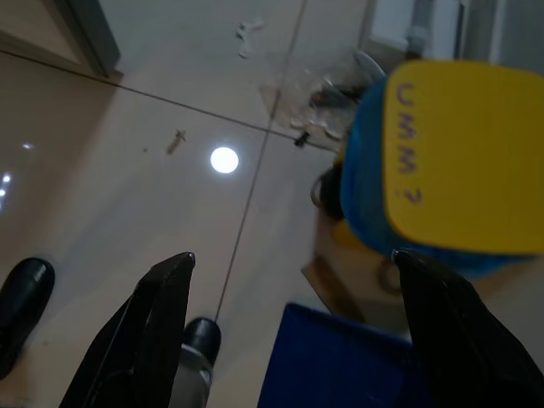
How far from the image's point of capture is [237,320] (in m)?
0.651

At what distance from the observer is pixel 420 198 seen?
0.420 metres

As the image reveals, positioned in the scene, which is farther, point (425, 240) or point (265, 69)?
point (265, 69)

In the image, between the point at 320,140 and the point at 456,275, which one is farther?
the point at 320,140

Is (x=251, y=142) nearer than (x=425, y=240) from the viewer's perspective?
No

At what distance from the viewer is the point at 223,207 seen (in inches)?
26.95

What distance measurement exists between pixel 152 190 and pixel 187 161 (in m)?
0.081

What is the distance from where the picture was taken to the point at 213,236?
67.2 cm

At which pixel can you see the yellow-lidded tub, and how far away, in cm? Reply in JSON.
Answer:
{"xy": [469, 154], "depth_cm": 43.7}

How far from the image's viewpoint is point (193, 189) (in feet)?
2.239

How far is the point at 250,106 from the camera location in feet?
2.388

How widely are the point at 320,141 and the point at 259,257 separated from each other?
24.7cm

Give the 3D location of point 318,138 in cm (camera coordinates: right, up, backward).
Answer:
(8.8, 12.5, -73.2)

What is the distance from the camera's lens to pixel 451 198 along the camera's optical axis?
0.422 meters

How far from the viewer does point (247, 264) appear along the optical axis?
67.2 cm

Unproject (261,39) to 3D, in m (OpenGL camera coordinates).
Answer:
(-0.020, 0.330, -0.761)

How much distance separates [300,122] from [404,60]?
21.9 cm

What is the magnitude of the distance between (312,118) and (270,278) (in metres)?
0.309
